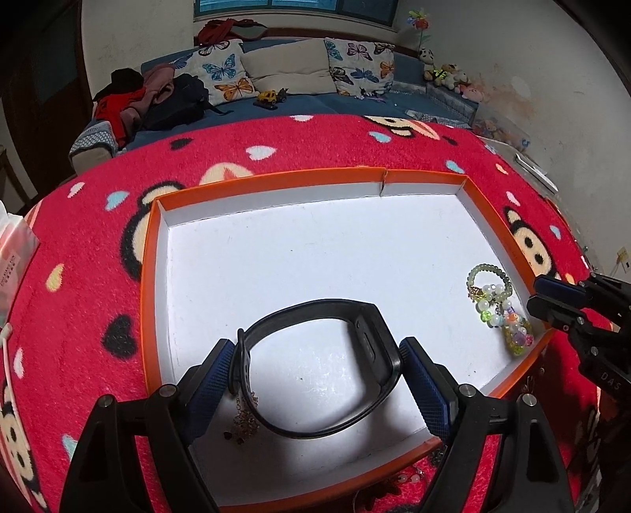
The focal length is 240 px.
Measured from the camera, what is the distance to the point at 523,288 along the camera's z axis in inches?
6.85

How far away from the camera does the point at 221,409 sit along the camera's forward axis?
108mm

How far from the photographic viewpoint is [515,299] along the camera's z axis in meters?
0.177

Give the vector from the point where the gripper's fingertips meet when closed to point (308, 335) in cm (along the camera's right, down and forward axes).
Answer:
(-0.4, 0.1, 0.7)

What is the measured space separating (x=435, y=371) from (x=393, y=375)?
0.024 meters

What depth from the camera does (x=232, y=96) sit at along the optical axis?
3.380ft

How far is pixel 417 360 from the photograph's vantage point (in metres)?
0.091

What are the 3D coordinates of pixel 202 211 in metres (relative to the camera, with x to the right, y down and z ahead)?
(-0.083, -0.046, 0.160)

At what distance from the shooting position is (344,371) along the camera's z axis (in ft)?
0.425

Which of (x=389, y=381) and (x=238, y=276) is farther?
(x=238, y=276)

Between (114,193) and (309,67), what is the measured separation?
160.7 centimetres

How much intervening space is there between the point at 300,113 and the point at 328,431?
49.81 inches

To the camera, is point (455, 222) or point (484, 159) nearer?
point (455, 222)

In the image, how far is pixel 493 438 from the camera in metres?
0.112

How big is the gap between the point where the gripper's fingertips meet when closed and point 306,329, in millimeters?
11

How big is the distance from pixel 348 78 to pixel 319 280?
67.93 inches

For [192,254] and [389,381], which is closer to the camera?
[389,381]

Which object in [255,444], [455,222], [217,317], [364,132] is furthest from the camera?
[364,132]

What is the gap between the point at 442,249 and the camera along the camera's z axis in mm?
189

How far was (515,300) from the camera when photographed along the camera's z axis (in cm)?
17.7

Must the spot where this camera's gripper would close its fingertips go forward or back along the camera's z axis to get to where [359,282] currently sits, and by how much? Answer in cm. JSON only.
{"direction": "forward", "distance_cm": 3.0}

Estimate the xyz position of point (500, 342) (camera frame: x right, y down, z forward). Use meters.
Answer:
(0.152, 0.056, 0.152)

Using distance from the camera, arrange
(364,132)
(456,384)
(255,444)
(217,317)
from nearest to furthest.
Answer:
(456,384) < (255,444) < (217,317) < (364,132)

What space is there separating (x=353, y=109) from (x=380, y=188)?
49.62 inches

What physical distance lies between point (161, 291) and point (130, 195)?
0.140 meters

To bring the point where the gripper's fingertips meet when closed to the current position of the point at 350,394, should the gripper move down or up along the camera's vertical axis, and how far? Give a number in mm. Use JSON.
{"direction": "down", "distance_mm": 32}

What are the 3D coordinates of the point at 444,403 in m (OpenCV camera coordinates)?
(0.044, 0.044, 0.065)
